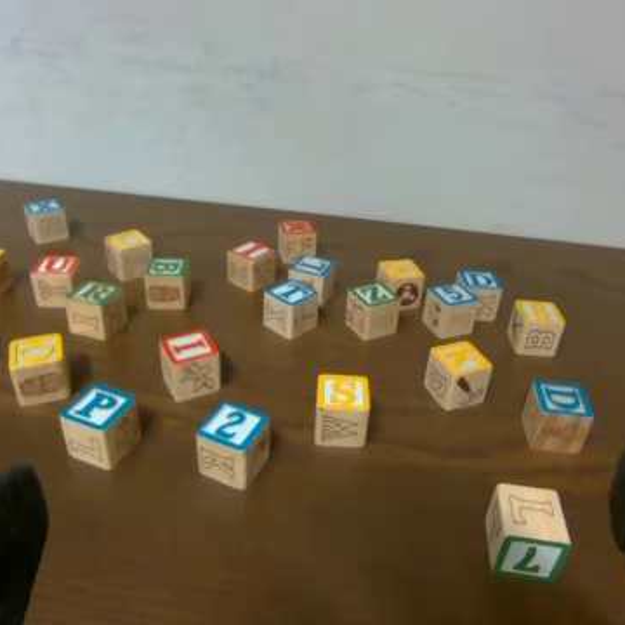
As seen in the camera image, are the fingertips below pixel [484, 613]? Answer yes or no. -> No
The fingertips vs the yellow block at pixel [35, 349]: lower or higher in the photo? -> Lower
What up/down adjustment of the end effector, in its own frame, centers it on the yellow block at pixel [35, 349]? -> 0.092 m down
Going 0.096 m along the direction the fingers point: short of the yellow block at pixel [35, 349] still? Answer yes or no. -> Yes
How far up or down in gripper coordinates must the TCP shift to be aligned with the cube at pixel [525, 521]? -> 0.125 m down
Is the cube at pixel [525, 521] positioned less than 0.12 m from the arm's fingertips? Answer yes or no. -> No
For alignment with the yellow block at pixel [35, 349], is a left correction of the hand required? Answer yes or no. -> Yes
